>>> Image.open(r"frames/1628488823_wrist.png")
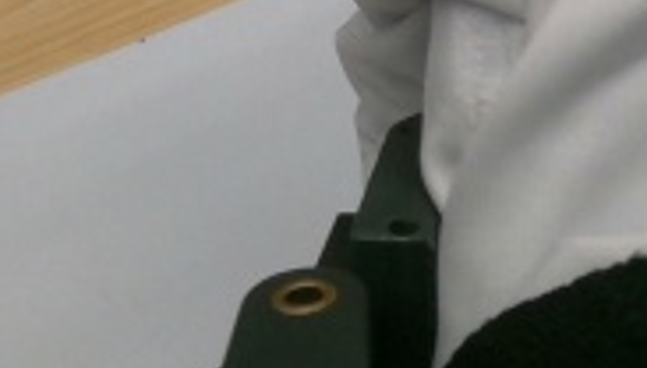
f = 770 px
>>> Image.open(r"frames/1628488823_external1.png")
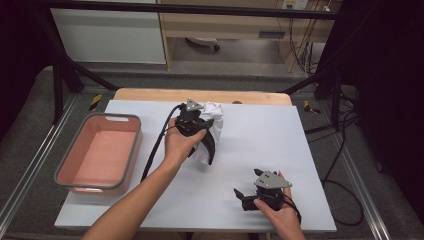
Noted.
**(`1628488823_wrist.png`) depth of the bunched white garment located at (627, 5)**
7.2 cm

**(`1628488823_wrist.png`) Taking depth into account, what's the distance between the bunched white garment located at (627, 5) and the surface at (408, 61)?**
4.8 cm

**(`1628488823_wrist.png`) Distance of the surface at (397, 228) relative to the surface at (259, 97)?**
20.9 cm

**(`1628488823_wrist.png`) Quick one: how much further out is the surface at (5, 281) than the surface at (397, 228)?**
17.1 cm

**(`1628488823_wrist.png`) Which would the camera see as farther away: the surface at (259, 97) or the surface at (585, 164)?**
the surface at (259, 97)

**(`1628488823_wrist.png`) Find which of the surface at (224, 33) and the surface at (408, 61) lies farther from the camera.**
the surface at (224, 33)

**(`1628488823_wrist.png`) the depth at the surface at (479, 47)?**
8.9 cm

